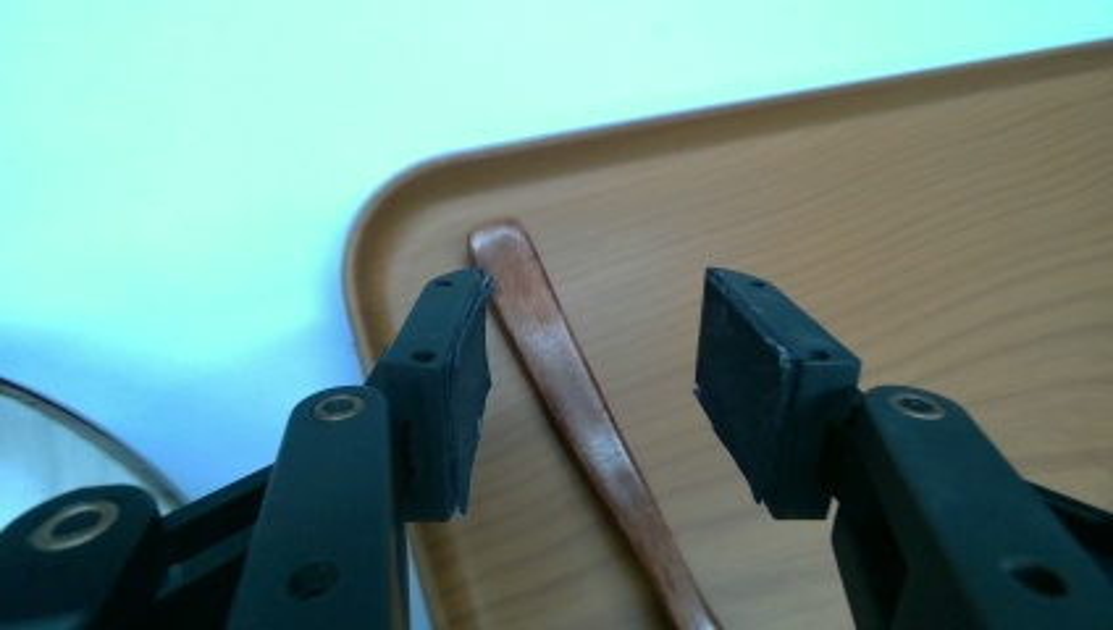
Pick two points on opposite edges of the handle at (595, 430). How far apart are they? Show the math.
True span ≈ 1.3 cm
Edges: (567, 445), (614, 421)
Span in the image = √((614 − 567)² + (445 − 421)²) = 53 px
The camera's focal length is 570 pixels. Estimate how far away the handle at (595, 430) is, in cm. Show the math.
Distance from the camera = focal length × true span / span in the image = 570 × 1.3 / 53 = 14.0 cm
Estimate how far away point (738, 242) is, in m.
0.168
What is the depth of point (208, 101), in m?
0.152
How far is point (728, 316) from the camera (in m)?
0.095
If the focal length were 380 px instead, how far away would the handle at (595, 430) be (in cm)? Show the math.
Distance from the camera = focal length × true span / span in the image = 380 × 1.3 / 53 = 9.3 cm
